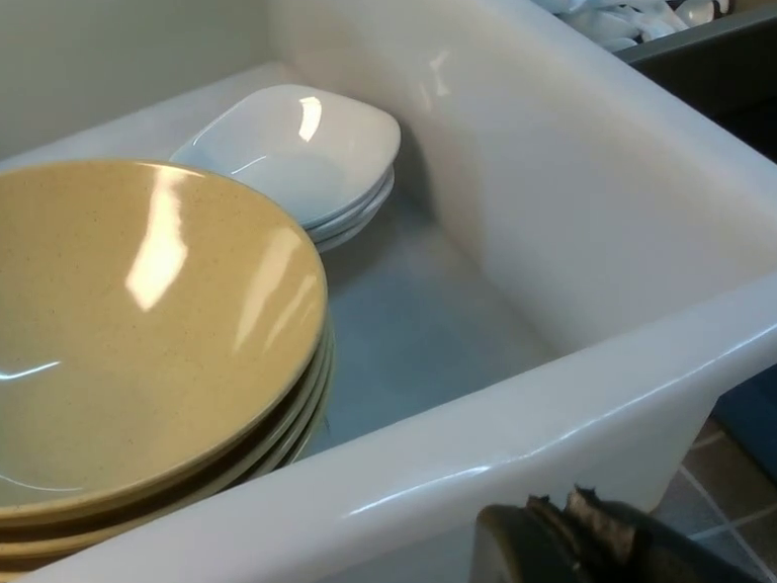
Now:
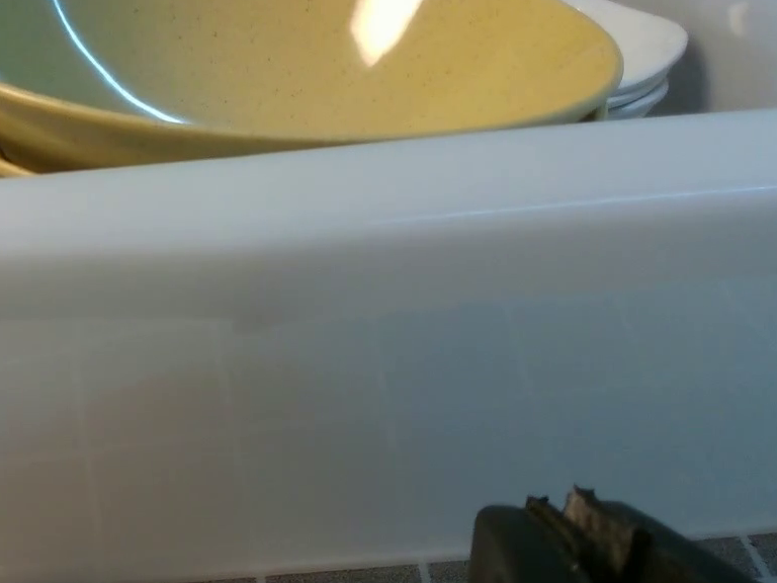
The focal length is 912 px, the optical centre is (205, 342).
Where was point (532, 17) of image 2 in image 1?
[263, 223]
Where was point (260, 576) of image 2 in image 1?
out of view
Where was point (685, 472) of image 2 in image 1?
[434, 575]
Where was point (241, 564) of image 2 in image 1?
out of view
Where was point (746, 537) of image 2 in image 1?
hidden
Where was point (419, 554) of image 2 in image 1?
out of view
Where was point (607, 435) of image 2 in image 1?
[372, 581]
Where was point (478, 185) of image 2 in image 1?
[222, 553]
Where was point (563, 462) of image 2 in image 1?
out of view
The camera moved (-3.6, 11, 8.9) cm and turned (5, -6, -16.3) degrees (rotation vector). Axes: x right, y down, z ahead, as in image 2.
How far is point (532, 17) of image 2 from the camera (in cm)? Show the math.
Same point in image 1: (263, 223)
Lens distortion: small
Without the rotation = (263, 223) rotated by (-5, 6, 16.3) degrees = (378, 336)
Shift in y = 336 - 17 = 319 px
Pixels from centre = 336 - 342 = -6 px
Depth = (focal length · move down - pixels from centre · move ahead) / shift = (912 · 11 - (-6) · 8.9) / 319 = (10032 - (-53.4)) / 319 = 10085.4 / 319 = 31.6 cm
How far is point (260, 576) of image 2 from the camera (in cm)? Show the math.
Same point in image 1: out of view, so can't triangulate
Estimated depth ≈ 26.9 cm
